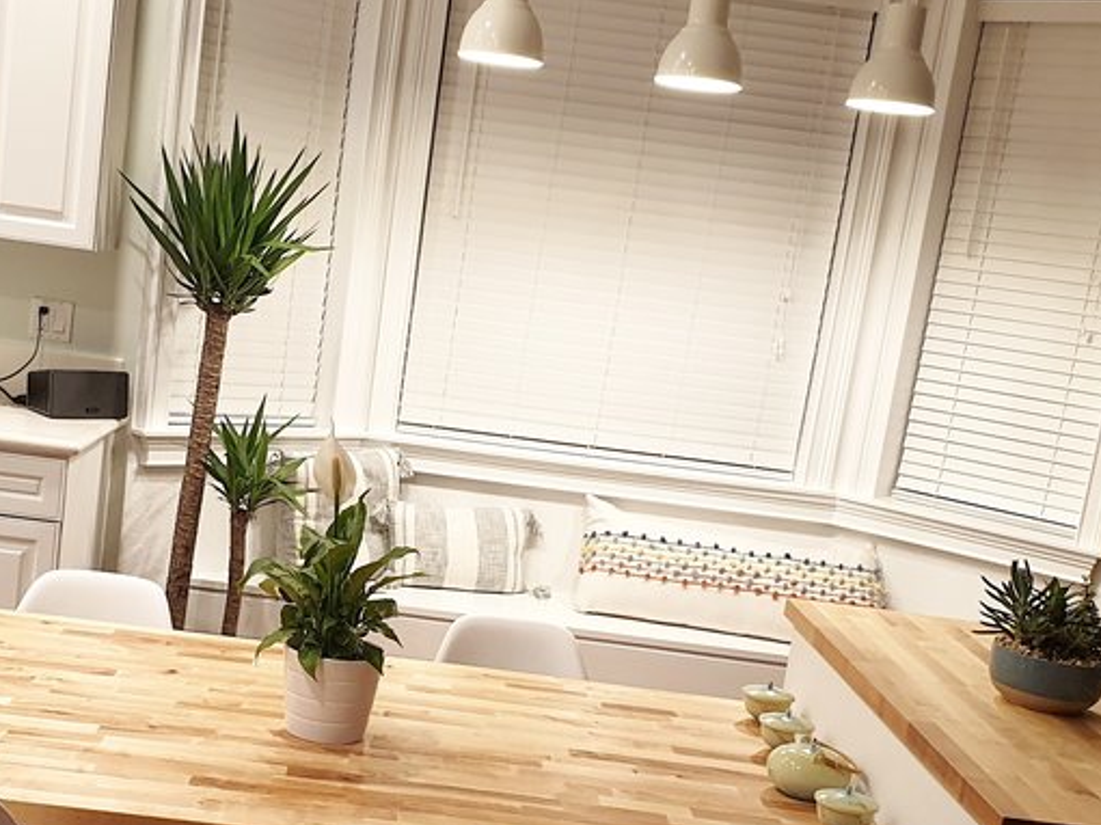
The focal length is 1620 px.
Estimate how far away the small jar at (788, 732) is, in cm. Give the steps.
Opposite edges: (757, 729), (812, 729)
Real span ≈ 9.9 cm
Span in the image = 812 - 757 = 55 px
Depth = focal length * real span / span in the image = 1620 * 9.9 / 55 = 291.6 cm
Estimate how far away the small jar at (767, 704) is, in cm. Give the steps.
Opposite edges: (741, 700), (793, 700)
Real span ≈ 10.0 cm
Span in the image = 793 - 741 = 52 px
Depth = focal length * real span / span in the image = 1620 * 10.0 / 52 = 311.5 cm
